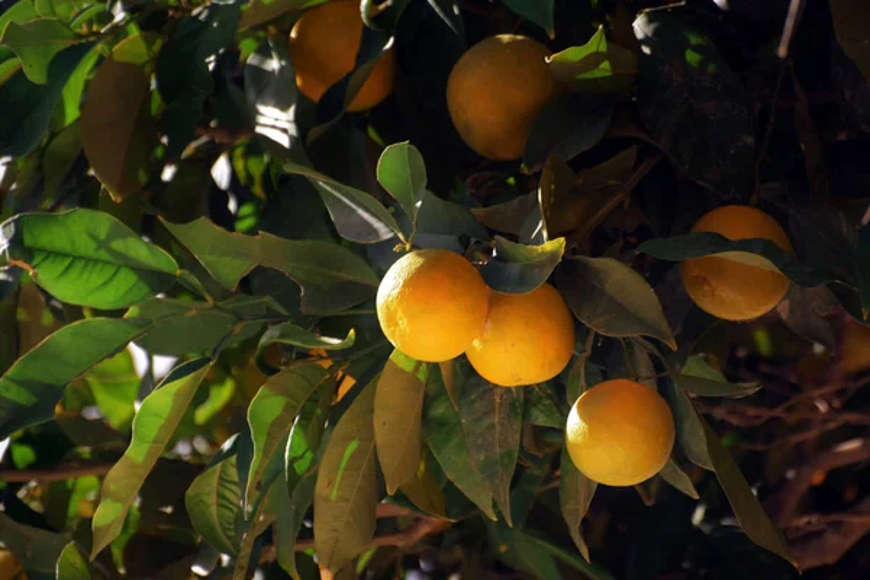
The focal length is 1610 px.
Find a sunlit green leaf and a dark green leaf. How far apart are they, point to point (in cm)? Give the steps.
Sunlit green leaf: pixel (145, 448), depth ≈ 94.0 cm
Dark green leaf: pixel (286, 255), depth ≈ 91.3 cm
Offset in the image plane ≈ 14.0 cm
Depth offset = 94.0 - 91.3 = 2.7 cm
Total distance = sqrt(offset in the image plane^2 + depth offset^2) = sqrt(14.0^2 + 2.7^2) = 14.3 cm
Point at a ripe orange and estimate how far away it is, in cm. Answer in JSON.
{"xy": [499, 94], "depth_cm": 94.0}
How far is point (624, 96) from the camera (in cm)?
95.9
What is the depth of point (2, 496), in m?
1.211
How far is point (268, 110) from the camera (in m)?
1.010
